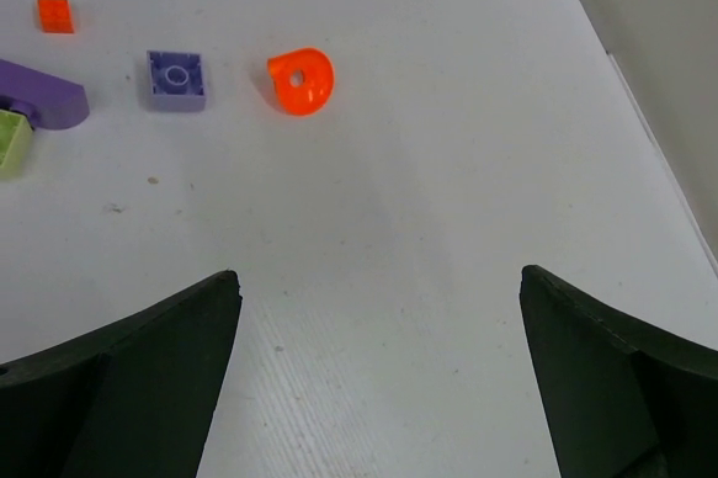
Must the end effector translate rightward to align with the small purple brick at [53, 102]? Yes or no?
No.

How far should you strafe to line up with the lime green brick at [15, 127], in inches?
Left by 7.7 inches.

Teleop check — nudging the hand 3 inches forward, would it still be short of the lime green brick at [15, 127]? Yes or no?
Yes.

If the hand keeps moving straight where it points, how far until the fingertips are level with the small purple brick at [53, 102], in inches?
5.2 inches.

